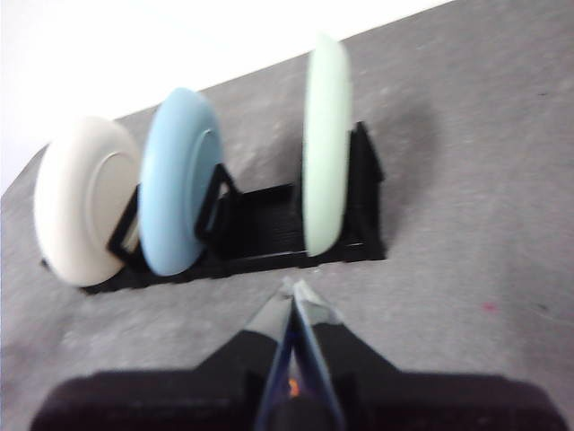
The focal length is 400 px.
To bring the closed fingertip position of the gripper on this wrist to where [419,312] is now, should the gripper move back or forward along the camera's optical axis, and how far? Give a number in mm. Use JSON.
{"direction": "forward", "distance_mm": 206}

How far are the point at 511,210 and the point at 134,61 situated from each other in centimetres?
72.1

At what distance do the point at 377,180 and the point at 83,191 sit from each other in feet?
0.996

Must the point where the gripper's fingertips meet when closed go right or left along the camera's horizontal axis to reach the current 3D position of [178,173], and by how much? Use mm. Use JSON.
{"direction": "left", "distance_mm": 100}

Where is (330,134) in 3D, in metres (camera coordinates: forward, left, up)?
(0.282, -0.025, 0.056)

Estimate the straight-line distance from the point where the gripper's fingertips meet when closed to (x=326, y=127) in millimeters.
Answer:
172

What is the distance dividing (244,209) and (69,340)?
265 millimetres

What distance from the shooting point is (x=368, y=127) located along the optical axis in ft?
1.721

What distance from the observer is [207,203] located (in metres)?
0.439

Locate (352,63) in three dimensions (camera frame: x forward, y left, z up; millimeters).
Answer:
(640, -91, 239)

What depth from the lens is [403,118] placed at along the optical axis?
50.6cm

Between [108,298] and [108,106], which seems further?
[108,106]

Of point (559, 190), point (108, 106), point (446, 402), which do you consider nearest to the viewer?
point (446, 402)

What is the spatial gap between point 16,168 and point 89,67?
12.80 inches

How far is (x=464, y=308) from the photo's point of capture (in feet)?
1.071

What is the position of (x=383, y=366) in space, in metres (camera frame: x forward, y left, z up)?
(0.081, -0.018, -0.030)

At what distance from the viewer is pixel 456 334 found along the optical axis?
0.316 m

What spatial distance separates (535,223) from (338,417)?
342mm

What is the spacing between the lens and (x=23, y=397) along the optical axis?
1.528 feet

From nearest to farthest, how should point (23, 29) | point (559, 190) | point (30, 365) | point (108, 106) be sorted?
1. point (559, 190)
2. point (30, 365)
3. point (23, 29)
4. point (108, 106)

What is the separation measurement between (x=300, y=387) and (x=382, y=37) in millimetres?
553

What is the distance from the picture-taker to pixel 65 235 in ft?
1.319

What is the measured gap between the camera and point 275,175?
54.3 cm

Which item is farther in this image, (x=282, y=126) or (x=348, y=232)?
(x=282, y=126)

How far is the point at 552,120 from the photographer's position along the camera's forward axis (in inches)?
16.08

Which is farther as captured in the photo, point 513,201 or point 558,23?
point 558,23

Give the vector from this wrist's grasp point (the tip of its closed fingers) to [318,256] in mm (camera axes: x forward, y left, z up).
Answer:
(271, -25, -16)
